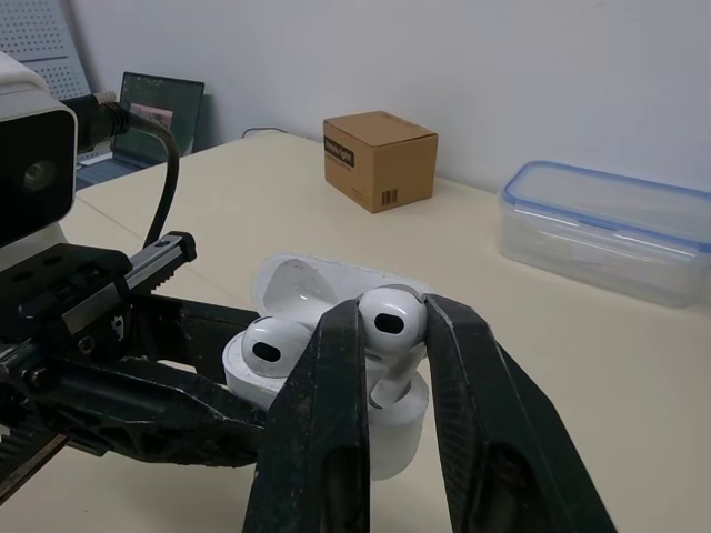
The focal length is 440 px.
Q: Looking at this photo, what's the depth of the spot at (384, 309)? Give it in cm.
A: approx. 9.3 centimetres
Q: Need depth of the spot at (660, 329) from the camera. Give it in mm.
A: approx. 384 millimetres
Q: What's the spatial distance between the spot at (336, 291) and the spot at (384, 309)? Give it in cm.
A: approx. 1.6 centimetres
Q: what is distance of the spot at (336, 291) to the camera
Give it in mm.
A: approx. 105 millimetres
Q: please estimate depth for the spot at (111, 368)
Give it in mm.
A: approx. 108 millimetres
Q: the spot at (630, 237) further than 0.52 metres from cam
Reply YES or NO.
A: NO
